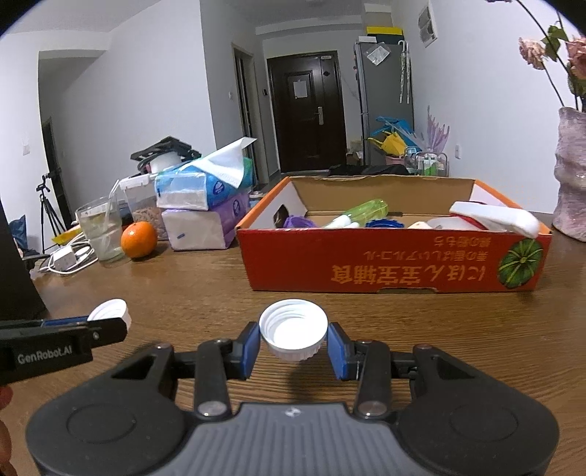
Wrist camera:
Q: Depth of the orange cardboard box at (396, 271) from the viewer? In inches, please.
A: Maybe 9.3 in.
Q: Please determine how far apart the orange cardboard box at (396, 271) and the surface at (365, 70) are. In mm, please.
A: Just about 2845 mm.
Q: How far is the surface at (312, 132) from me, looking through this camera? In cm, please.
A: 414.8 cm or so.
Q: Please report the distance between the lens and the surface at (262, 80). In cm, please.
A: Maybe 357.2 cm.
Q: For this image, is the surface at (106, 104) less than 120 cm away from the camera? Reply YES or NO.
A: NO
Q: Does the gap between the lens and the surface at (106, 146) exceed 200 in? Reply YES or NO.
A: NO
